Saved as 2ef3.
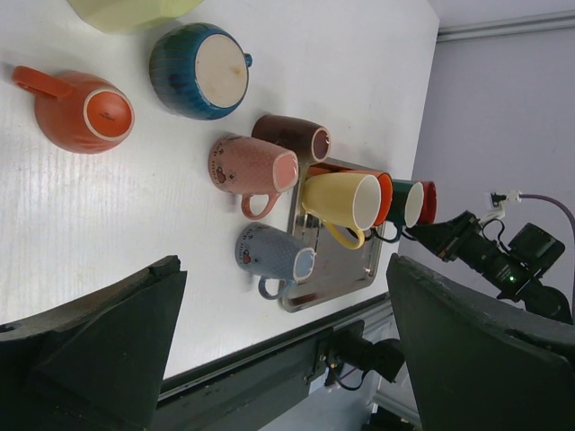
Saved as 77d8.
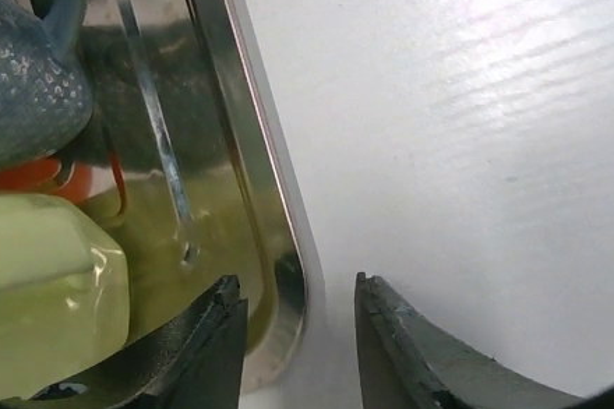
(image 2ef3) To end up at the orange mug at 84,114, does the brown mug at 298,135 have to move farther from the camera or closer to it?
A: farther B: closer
B

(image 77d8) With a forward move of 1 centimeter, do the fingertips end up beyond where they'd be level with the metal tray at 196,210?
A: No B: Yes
A

